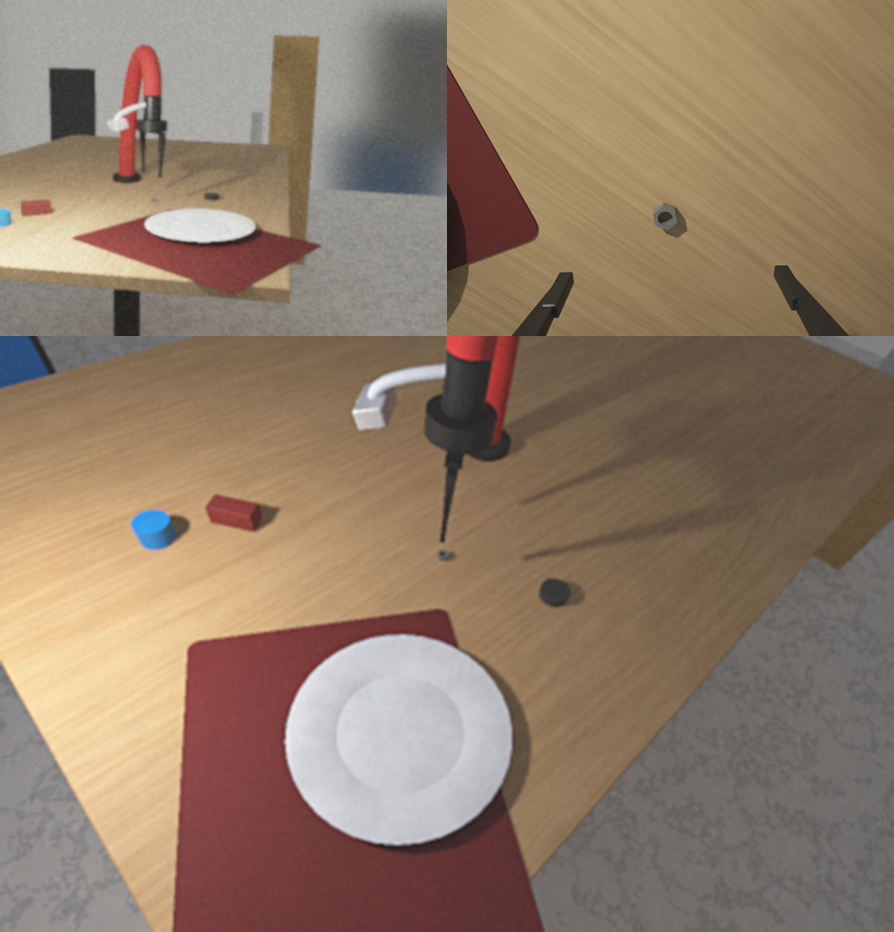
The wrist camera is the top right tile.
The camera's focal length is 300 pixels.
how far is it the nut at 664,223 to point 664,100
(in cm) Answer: ~8.7 cm.
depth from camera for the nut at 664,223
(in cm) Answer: ~22.1 cm.
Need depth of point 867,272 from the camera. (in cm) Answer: ~23.4 cm.
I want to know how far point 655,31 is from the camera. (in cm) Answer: ~18.9 cm.
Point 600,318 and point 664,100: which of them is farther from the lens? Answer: Point 600,318.
